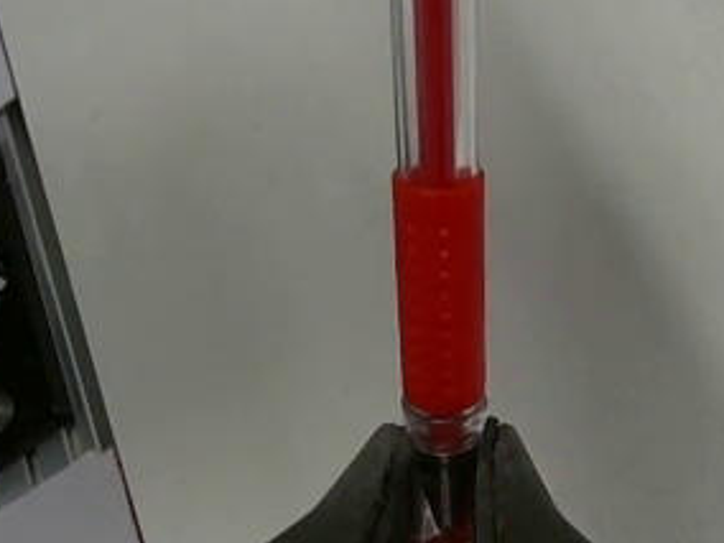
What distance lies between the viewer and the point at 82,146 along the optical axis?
1.948 ft

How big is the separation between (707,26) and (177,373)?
298 mm

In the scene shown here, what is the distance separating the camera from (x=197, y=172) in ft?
1.773

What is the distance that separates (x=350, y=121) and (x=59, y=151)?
0.652 feet

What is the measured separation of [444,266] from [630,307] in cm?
29.0

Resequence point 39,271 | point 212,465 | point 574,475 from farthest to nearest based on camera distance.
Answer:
point 39,271 → point 212,465 → point 574,475

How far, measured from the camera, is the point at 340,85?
1.654 ft

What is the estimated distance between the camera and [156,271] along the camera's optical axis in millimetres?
537

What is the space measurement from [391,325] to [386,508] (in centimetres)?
34.3

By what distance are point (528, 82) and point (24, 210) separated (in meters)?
0.311

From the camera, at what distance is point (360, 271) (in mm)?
467

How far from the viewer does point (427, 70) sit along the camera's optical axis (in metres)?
0.107

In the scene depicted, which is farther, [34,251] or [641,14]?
[34,251]

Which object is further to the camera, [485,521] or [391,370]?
[391,370]

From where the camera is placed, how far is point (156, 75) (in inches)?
22.72

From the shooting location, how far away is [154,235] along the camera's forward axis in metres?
0.545

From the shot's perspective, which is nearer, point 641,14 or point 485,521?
point 485,521

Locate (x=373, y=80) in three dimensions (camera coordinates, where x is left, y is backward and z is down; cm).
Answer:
(-0.7, -49.4, -9.2)

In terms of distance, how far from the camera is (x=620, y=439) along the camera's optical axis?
37.8cm

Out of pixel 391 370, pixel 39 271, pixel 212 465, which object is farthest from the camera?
pixel 39 271

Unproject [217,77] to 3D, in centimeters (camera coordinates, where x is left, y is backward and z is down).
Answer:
(7.5, -55.1, -10.2)

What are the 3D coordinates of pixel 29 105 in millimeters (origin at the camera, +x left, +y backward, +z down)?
(195, -630, -97)

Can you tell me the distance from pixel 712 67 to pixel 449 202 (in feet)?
1.065
